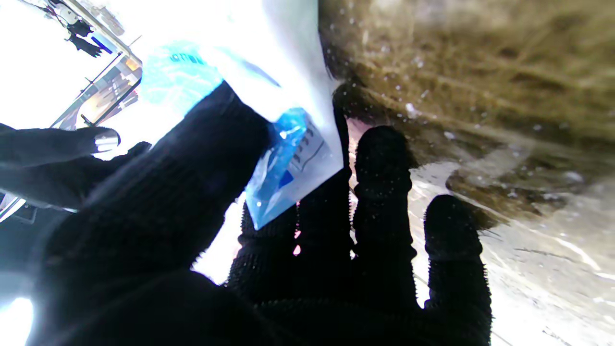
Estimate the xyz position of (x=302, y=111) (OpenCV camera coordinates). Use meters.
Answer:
(-0.002, -0.019, 0.076)

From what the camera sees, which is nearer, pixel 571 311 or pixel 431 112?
pixel 431 112

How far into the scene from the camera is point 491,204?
0.083m

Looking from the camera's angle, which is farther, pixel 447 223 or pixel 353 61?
pixel 447 223

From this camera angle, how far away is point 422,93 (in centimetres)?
6.2

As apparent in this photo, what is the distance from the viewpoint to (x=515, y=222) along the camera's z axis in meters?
0.083

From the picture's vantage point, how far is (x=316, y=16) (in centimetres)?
6.4

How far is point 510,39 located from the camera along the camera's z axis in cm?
3.9

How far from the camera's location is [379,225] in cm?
9.5

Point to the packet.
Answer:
(283, 158)

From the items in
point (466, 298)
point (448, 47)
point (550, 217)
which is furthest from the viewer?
point (466, 298)

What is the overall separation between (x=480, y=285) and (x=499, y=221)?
0.026 metres

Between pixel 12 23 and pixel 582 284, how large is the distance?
333.0cm

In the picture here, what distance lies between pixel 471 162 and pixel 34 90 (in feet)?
10.987

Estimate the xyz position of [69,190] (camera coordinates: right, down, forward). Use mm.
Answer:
(-214, 11, 230)

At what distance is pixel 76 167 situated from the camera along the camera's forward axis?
233 millimetres

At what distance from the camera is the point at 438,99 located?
60 millimetres

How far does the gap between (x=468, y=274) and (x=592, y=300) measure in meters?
0.041
